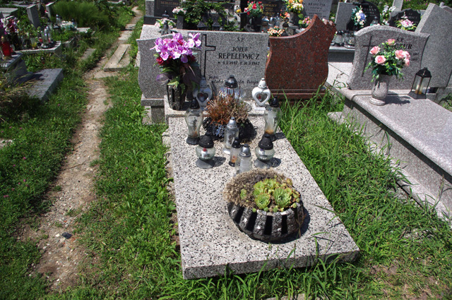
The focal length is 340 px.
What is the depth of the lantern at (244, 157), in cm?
208.4
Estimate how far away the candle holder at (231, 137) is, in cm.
251.4
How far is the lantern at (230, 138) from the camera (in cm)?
251.4
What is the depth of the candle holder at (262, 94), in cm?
275.7
